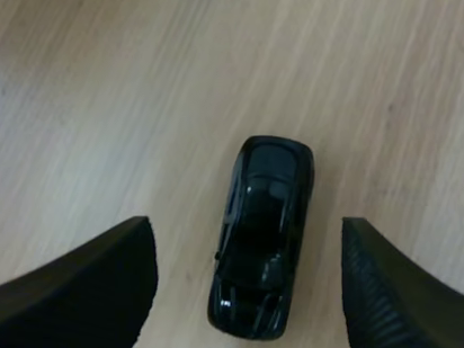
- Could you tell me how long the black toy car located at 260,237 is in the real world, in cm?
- About 6.5 cm, I think.
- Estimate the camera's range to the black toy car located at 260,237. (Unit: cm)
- It's roughly 14.1 cm from the lens.
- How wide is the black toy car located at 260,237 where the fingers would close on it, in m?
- I'd say 0.027 m.
